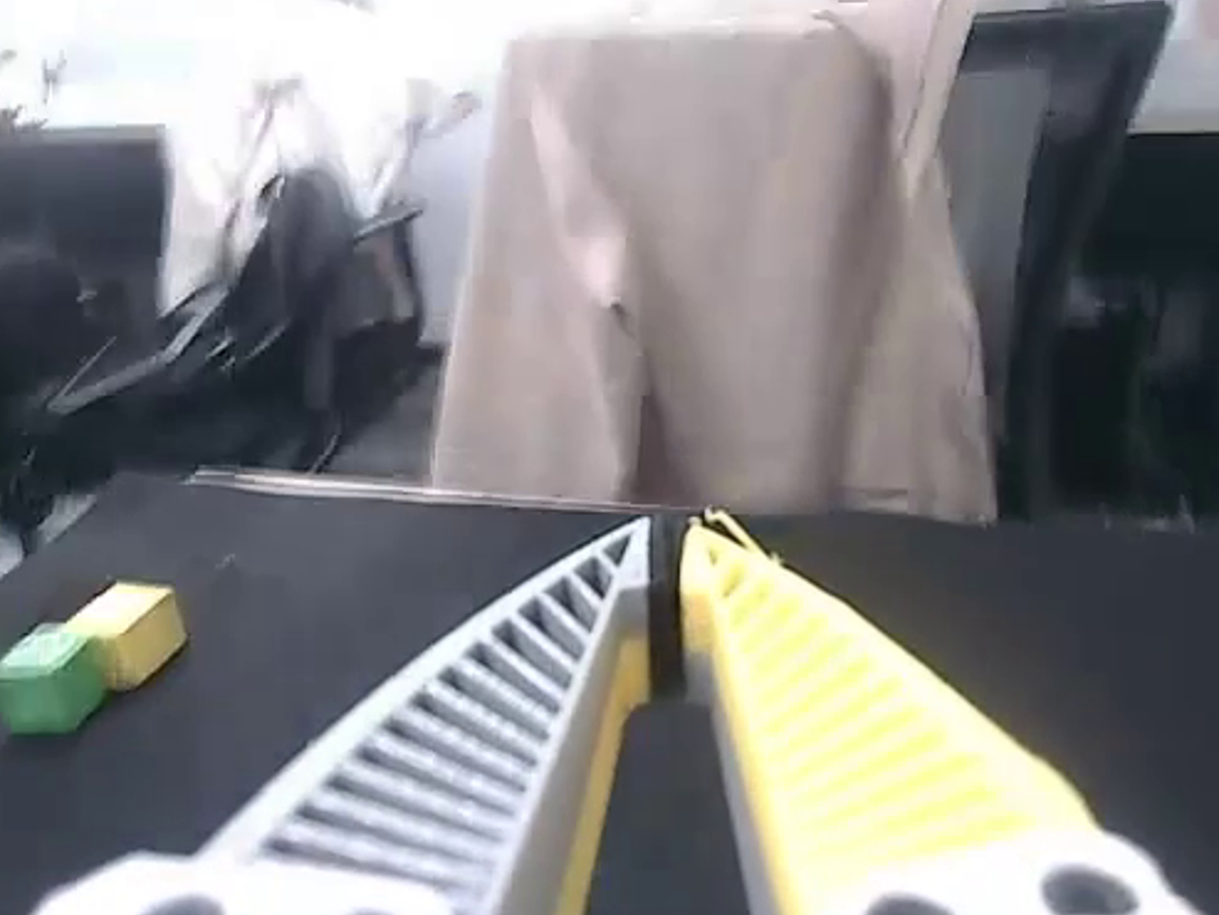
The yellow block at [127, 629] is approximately 3.9 cm in width.
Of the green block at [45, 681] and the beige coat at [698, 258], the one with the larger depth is the beige coat.
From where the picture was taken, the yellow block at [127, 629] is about 49.1 cm away.
